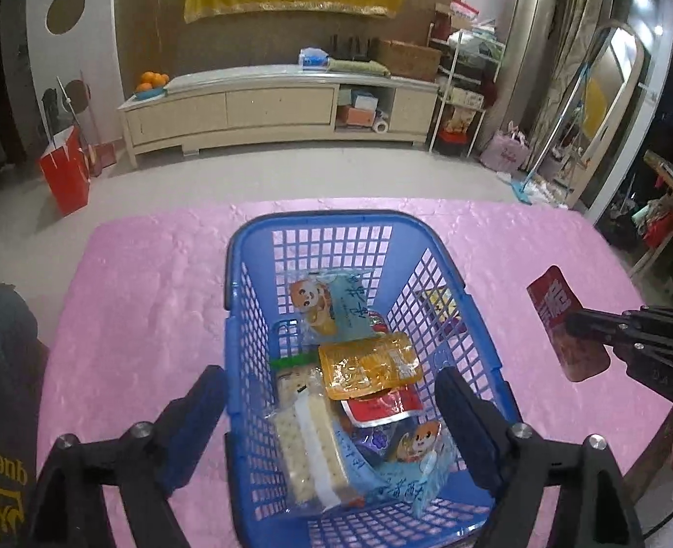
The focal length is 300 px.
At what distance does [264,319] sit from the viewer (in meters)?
0.30

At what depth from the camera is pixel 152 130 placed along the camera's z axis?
3.844 feet

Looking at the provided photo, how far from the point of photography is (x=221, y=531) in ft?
0.57

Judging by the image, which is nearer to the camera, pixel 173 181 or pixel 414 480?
pixel 414 480

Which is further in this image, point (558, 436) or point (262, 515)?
point (558, 436)

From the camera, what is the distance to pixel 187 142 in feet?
4.25

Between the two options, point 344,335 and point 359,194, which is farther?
point 359,194

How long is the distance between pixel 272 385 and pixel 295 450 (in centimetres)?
9.2

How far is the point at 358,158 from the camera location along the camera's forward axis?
146.2 centimetres

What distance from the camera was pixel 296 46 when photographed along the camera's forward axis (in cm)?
132.5

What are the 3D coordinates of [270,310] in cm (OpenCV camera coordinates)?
(-6.9, 3.8, 30.6)

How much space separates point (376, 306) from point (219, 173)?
122.1 centimetres

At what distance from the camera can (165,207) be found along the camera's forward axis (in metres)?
1.09

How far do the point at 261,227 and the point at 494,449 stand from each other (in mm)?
225

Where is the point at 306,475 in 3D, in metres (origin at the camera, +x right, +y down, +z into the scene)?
(-0.019, 0.132, 0.165)

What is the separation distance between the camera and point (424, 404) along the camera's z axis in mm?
242

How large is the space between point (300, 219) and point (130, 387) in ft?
0.82
